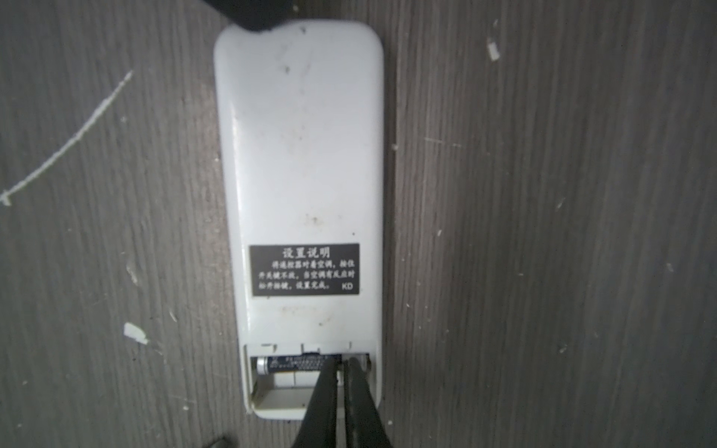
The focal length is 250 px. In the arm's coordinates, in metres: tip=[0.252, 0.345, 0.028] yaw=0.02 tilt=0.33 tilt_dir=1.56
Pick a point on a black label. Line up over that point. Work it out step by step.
Black label: pixel (304, 270)
Going straight down, the gripper lands at: (340, 345)
Gap right in the picture ≈ -0.011 m
Gap up in the picture ≈ 0.037 m
Picture right, in the arm's axes = (cos(yaw), sin(yaw)) = (cos(0.02), sin(0.02)) = (1.000, 0.020)
Picture up, in the arm's axes = (-sin(yaw), cos(yaw)) = (-0.020, 1.000)
Move = gap right * picture right + gap up * picture up = -0.011 * (1.000, 0.020) + 0.037 * (-0.020, 1.000) = (-0.012, 0.037) m
New position = tip + move = (0.252, 0.345) + (-0.012, 0.037) = (0.240, 0.382) m
Distance to move = sqrt((-0.012)^2 + 0.037^2) = 0.039 m
Already lined up (within 0.02 m)? 0.039 >= 0.02, so no
